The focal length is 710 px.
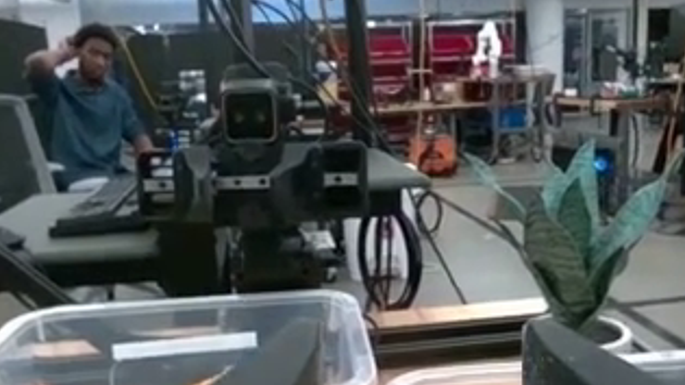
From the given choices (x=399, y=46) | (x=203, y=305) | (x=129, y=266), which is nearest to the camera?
(x=203, y=305)

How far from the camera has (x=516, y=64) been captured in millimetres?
5503

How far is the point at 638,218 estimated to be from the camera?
0.594 metres

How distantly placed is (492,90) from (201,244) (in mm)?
4683

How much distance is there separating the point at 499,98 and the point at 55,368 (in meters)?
5.206

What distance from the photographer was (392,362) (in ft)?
2.456

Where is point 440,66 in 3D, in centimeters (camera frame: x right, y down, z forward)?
(76.2, -97.3, 546.7)

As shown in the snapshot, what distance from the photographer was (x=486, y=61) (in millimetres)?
5408

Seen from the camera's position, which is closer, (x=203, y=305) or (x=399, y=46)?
(x=203, y=305)

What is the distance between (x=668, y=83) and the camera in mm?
4631

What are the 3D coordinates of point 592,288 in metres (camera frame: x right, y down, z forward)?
(0.218, 0.084, 0.601)

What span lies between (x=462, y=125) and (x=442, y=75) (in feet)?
1.398

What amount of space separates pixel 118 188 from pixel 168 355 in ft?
3.146

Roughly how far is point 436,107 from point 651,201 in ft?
15.887

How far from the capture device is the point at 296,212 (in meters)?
0.583

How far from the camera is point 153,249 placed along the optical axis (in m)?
1.092

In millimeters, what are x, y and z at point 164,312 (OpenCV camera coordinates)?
(-137, 92, 537)

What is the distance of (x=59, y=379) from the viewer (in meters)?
0.523

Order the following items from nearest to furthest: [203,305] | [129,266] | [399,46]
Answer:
[203,305] < [129,266] < [399,46]

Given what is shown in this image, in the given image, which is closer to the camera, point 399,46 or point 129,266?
point 129,266

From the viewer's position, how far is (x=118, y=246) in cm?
110.6

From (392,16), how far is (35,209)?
14.085ft
